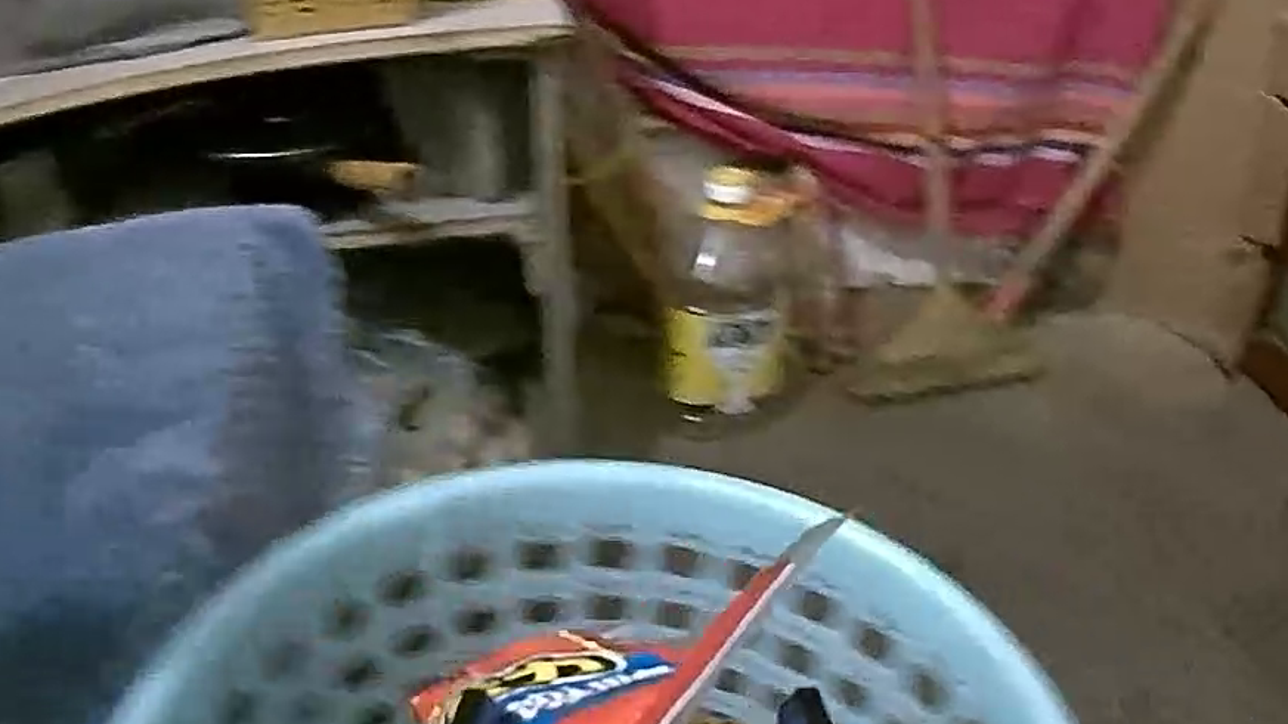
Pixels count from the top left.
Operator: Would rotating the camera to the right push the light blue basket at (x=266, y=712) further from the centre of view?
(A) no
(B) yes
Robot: B
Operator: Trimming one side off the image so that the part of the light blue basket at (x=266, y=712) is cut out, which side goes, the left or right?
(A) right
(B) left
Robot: B
